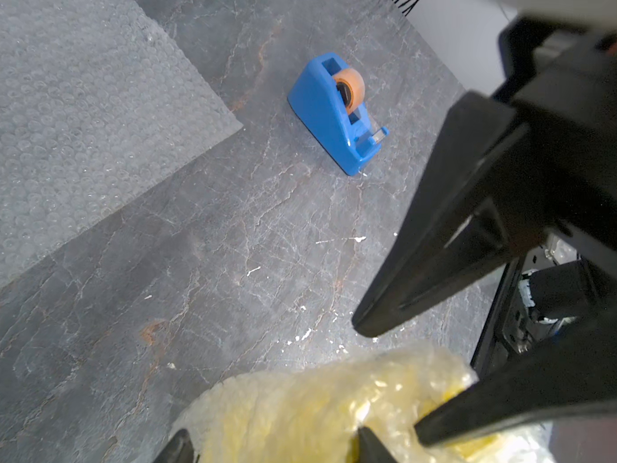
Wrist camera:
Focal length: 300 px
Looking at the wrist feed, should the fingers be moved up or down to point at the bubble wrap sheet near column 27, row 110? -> up
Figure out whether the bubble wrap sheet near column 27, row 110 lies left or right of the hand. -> left
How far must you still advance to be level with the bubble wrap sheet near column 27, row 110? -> approx. 0.201 meters
